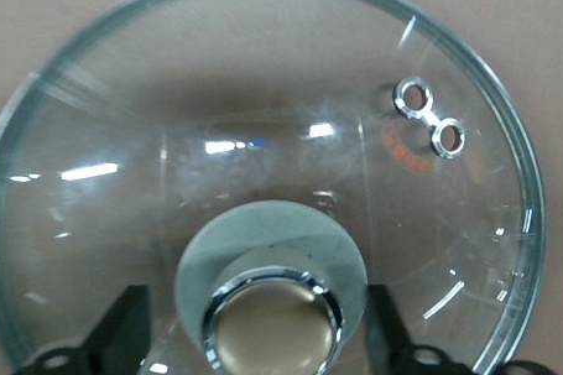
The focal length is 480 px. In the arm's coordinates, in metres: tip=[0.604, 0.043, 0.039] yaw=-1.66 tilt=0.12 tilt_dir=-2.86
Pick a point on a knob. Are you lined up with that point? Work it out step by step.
Knob: at (271, 326)
Spot straight below the gripper: (257, 304)
Offset right in the picture ~ 0.005 m
Offset up in the picture ~ 0.002 m
Picture right, in the arm's axes = (cos(yaw), sin(yaw)) = (cos(-1.66), sin(-1.66)) = (-0.089, -0.996)
Picture up, in the arm's axes = (-sin(yaw), cos(yaw)) = (0.996, -0.089)
Move = offset right * picture right + offset up * picture up = 0.005 * (-0.089, -0.996) + 0.002 * (0.996, -0.089) = (0.002, -0.005) m
New position = tip + move = (0.604, 0.043) + (0.002, -0.005) = (0.606, 0.038) m
Length of the move = sqrt(0.002**2 + (-0.005)**2) = 0.005 m
Lined up (within 0.02 m)? 0.005 < 0.02, so yes
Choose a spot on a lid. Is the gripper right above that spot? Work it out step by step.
Lid: at (259, 81)
Spot straight below the gripper: (257, 304)
Offset right in the picture ~ 0.003 m
Offset up in the picture ~ 0.072 m
Picture right, in the arm's axes = (cos(yaw), sin(yaw)) = (cos(-1.66), sin(-1.66)) = (-0.089, -0.996)
Picture up, in the arm's axes = (-sin(yaw), cos(yaw)) = (0.996, -0.089)
Move = offset right * picture right + offset up * picture up = 0.003 * (-0.089, -0.996) + 0.072 * (0.996, -0.089) = (0.071, -0.009) m
New position = tip + move = (0.604, 0.043) + (0.071, -0.009) = (0.675, 0.034) m
Length of the move = sqrt(0.071**2 + (-0.009)**2) = 0.072 m
Lined up (within 0.02 m)? 0.072 >= 0.02, so no
